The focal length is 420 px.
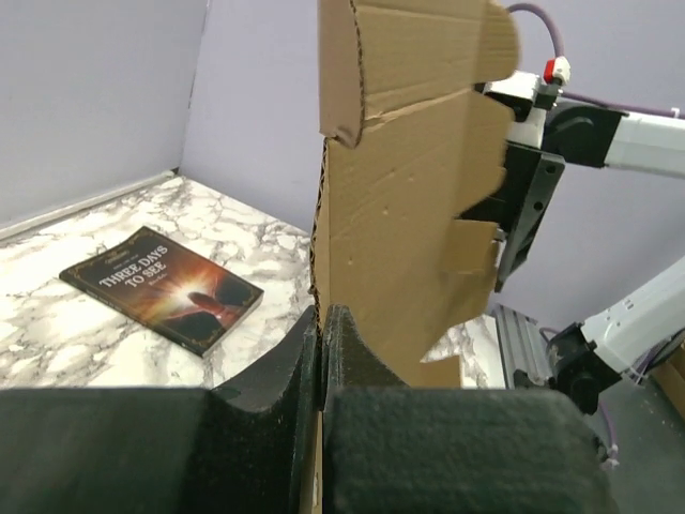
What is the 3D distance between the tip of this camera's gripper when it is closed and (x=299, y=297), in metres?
0.514

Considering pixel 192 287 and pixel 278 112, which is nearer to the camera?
pixel 192 287

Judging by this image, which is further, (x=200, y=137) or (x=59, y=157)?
(x=200, y=137)

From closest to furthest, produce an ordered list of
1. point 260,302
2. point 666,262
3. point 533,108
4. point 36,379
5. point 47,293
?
point 533,108 → point 36,379 → point 47,293 → point 260,302 → point 666,262

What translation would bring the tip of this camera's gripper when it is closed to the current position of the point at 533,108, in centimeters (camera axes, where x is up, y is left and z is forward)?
(14.7, -16.3, 19.7)

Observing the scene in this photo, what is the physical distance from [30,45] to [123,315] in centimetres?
33.6

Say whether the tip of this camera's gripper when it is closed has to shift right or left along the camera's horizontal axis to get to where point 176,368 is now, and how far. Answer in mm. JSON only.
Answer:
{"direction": "left", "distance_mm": 180}

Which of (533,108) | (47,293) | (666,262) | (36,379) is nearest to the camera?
(533,108)

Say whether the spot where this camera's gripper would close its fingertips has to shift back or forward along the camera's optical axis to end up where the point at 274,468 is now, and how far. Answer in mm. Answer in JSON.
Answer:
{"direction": "back", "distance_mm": 94}

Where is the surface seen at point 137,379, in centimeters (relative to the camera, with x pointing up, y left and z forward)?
(-12.0, 21.5, 42.9)

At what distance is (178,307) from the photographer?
524 millimetres

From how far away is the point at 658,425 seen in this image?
71.5 centimetres

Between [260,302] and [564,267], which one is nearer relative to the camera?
[260,302]

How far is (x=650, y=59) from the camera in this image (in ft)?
2.077

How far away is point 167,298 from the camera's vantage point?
0.532 m

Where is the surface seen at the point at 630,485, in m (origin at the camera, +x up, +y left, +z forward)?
(-0.301, -0.385, 0.562)

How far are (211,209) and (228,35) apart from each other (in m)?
0.327

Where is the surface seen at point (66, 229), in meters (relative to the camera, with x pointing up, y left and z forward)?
(0.047, 0.396, 0.589)

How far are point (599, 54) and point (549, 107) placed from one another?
427mm

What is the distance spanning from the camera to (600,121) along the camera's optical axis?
1.330 feet

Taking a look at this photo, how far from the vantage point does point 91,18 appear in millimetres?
550

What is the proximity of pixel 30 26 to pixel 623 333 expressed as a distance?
0.788 metres

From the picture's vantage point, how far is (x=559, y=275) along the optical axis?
82.5 cm

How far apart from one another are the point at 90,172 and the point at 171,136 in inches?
8.33

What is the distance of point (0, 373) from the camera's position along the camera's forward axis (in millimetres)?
383

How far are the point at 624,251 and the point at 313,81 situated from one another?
66.1 cm

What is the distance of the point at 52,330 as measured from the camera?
442mm
